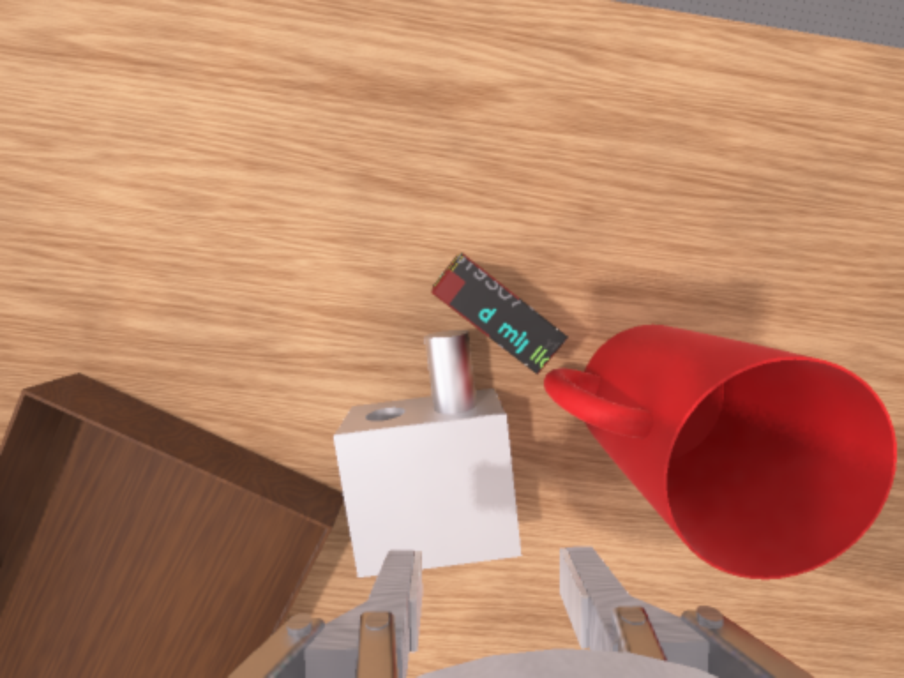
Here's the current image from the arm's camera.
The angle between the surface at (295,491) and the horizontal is 90°.
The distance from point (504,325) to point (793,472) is 13.1 cm.
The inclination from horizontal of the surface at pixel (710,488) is 89°.
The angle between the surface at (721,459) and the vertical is 1°.
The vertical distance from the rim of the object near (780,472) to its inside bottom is 8.3 cm.
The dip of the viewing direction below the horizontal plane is 81°.
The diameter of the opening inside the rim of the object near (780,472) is 7.3 cm.
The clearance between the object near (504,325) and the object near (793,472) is 1.0 cm.
